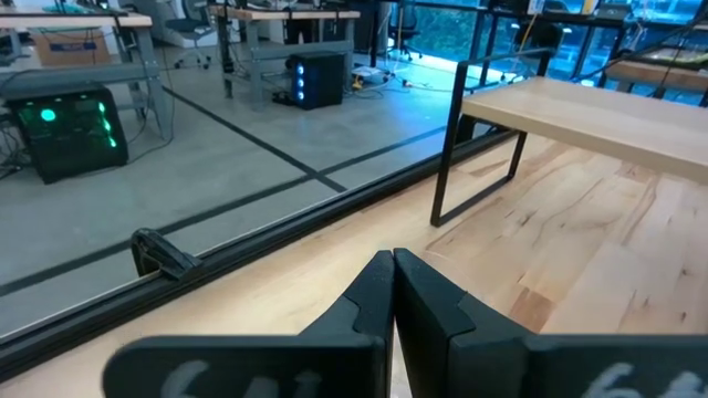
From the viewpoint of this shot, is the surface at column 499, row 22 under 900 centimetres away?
Yes
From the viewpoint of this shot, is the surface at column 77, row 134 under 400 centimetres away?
Yes
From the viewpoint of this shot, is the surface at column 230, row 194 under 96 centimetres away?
No
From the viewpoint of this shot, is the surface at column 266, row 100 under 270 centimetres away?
No
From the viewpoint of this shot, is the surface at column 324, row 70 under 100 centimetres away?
No
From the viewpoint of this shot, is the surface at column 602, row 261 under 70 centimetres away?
Yes
